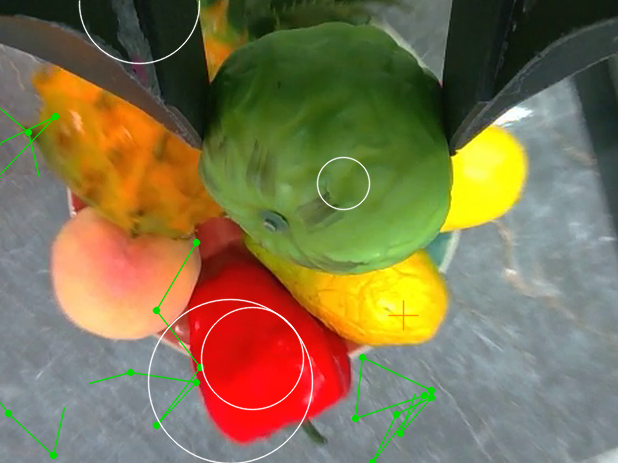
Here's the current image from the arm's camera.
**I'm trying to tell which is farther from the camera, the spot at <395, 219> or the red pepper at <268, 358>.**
The red pepper at <268, 358> sits farther back.

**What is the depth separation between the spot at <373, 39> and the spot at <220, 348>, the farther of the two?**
Looks like 12.9 cm.

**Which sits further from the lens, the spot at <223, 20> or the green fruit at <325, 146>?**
The spot at <223, 20> sits farther back.

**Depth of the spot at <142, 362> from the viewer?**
It's about 34.8 cm away.

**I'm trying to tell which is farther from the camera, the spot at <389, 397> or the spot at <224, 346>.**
The spot at <389, 397>.

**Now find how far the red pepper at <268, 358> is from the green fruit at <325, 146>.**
They're about 15.3 cm apart.

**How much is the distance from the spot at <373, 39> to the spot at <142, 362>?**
They're about 28.8 cm apart.

